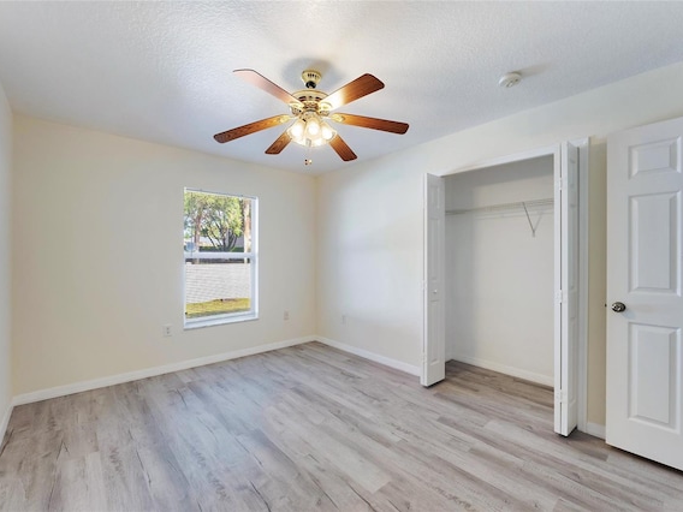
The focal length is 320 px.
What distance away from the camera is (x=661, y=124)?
2.00 meters

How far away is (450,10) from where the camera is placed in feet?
5.35

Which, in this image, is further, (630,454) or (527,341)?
(527,341)

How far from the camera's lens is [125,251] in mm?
3366

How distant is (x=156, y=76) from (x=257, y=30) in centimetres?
91

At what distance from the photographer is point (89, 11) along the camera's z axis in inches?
64.2

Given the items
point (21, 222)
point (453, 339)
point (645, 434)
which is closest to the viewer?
point (645, 434)

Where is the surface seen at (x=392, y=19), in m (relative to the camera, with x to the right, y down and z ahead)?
(0.27, -1.25, 1.69)

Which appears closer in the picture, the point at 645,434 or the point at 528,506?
the point at 528,506

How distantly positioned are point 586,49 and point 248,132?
2.17 meters

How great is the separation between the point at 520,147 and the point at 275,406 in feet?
10.2

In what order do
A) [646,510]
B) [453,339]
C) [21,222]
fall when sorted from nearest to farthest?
[646,510], [21,222], [453,339]

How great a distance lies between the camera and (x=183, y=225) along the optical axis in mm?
3725

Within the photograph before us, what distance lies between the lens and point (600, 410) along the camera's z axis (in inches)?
92.1

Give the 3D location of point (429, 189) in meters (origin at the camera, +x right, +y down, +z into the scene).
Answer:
(0.89, -0.67, 3.21)

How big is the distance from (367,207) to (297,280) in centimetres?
154

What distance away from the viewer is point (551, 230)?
318 centimetres

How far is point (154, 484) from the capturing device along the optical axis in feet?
6.03

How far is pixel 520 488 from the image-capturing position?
5.94ft

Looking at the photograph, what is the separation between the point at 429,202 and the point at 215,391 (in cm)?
280

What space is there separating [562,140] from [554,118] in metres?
0.20

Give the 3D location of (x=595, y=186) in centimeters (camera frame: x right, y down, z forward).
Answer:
(189, -51, 238)

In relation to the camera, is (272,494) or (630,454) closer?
(272,494)
